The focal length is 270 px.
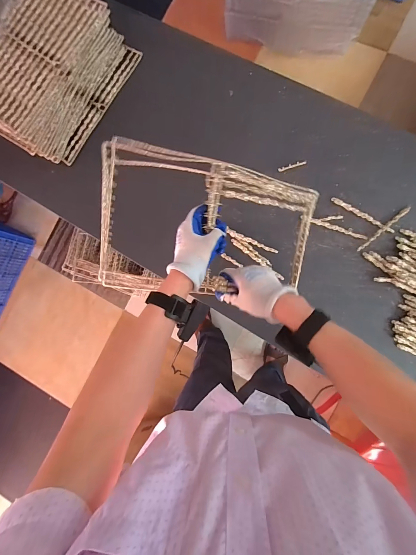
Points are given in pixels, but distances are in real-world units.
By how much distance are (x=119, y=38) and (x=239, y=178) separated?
1.888ft

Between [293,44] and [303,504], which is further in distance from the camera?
[293,44]

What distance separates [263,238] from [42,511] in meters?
0.594

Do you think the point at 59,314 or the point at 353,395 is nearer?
the point at 353,395

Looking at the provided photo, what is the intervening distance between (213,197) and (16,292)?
4.897 feet

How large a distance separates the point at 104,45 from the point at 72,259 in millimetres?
801

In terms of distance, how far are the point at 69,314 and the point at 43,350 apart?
0.862ft

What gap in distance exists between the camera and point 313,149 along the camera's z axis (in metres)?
0.678

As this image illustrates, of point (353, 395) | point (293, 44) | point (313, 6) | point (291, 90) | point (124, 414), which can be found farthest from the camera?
point (293, 44)

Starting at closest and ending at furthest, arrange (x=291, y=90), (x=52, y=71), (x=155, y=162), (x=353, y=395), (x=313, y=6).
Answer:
(x=353, y=395)
(x=155, y=162)
(x=52, y=71)
(x=291, y=90)
(x=313, y=6)

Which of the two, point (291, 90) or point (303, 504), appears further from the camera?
point (291, 90)

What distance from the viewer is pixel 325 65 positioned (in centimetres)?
136.2

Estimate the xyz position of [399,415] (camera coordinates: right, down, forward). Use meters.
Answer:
(0.222, 0.160, 0.313)

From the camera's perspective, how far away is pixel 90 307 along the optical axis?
142.4 centimetres

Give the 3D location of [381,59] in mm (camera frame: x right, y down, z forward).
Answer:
(836, -1050, 1304)

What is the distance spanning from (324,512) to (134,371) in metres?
0.239

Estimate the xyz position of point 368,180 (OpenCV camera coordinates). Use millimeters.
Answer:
(383, -231, 643)

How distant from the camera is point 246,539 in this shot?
198 mm

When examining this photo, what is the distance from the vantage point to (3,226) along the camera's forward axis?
1310 millimetres

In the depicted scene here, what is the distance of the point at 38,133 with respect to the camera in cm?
64.1

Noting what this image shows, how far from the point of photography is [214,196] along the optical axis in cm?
45.7

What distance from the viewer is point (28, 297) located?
4.897ft

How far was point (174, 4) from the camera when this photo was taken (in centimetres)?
150.4
